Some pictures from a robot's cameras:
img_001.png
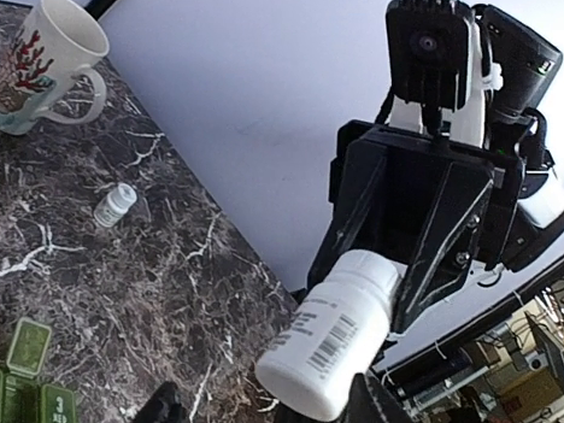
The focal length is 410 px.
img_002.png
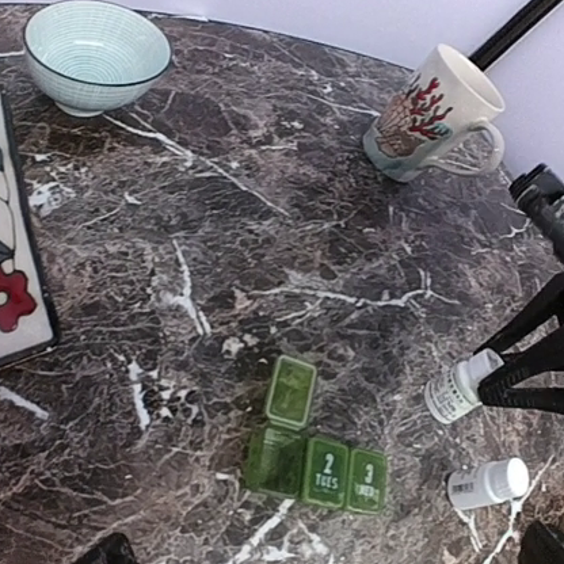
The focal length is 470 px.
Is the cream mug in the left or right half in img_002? right
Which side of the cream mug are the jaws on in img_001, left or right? right
